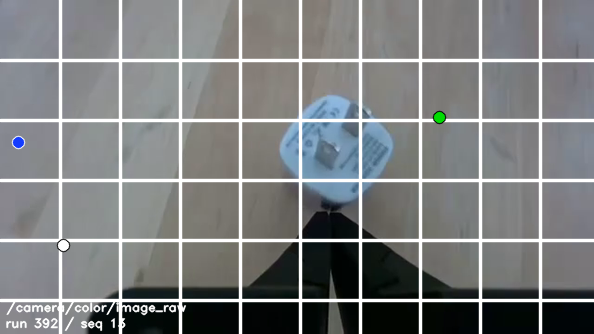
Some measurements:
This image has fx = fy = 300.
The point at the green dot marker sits 13.0cm from the camera.
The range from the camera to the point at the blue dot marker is 12.2cm.
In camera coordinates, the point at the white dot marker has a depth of 11.3cm.
